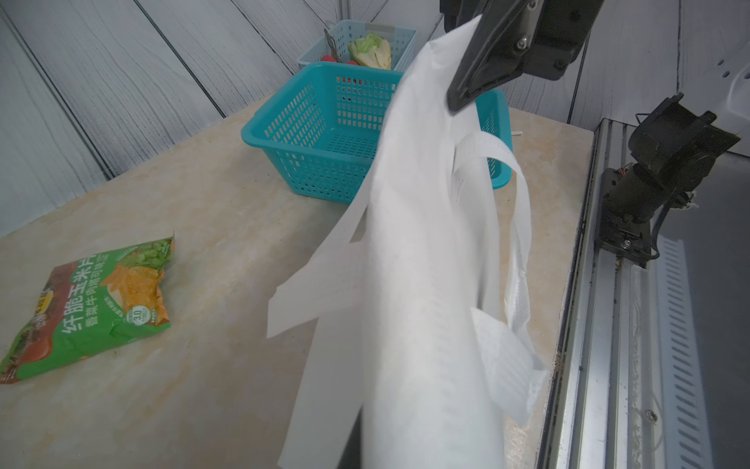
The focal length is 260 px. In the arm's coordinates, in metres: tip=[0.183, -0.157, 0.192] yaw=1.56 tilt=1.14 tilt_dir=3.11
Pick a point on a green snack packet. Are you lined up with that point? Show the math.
Green snack packet: at (100, 308)
Going straight down, the gripper lands at: (380, 444)
Offset right in the picture ≈ -0.284 m
Offset up in the picture ≈ 0.104 m
Picture right, in the arm's axes = (cos(yaw), sin(yaw)) = (cos(1.56), sin(1.56)) = (0.011, 1.000)
Picture up, in the arm's axes = (-sin(yaw), cos(yaw)) = (-1.000, 0.011)
Move = offset right × picture right + offset up × picture up = -0.284 × (0.011, 1.000) + 0.104 × (-1.000, 0.011) = (-0.107, -0.283) m
Goal = tip + move = (0.183, -0.157) + (-0.107, -0.283) = (0.076, -0.440) m
Distance to move = √((-0.107)² + (-0.283)²) = 0.303 m
Lined up (within 0.02 m)? 0.303 ≥ 0.02, so no
